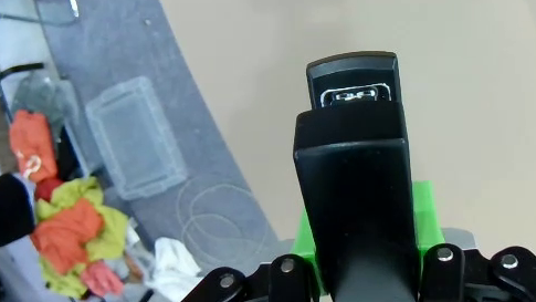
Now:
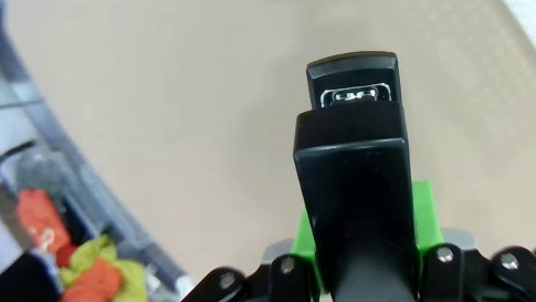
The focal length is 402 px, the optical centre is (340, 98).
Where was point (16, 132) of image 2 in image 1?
[27, 49]
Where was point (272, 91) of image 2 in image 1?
[427, 52]
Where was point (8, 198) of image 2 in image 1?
[1, 114]
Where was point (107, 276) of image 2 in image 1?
[87, 218]
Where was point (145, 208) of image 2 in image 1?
[245, 142]
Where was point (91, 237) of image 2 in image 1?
[80, 175]
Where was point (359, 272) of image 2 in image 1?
on the gripper
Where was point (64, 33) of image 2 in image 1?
out of view
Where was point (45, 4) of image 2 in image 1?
out of view
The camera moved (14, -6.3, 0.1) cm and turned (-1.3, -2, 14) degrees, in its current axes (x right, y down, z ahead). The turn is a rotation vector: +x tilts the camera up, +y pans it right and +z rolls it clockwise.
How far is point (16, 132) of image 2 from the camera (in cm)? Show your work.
Match in image 1: (27, 49)
Lens distortion: too large to triangulate
Depth ≈ 128.8 cm
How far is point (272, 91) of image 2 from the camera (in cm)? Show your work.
Match in image 1: (427, 52)
Lens distortion: small
With the camera's turn undone = (427, 52) rotated by (1.3, 2, -14) degrees = (427, 21)
Disparity in x = 427 − 272 = 155 px
Pixels from centre = 427 − 340 = 87 px
Depth = (focal length × move right − pixels from centre × move ahead) ÷ disparity = (402 × 14 − 87 × 0.1) ÷ 155 = (5628 − 8.7) ÷ 155 = 5619.3 ÷ 155 = 36.3 cm
